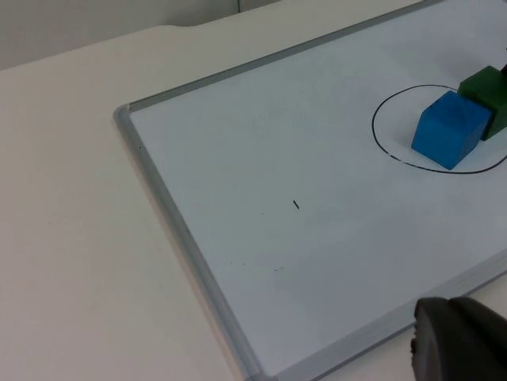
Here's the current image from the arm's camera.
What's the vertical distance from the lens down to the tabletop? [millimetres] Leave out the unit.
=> 380
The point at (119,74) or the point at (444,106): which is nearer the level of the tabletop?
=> point at (119,74)
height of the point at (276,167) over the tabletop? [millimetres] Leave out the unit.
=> 0
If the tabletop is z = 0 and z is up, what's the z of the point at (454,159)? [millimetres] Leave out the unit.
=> 16
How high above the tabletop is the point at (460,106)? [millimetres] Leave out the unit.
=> 55
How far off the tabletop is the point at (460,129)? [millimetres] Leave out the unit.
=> 52
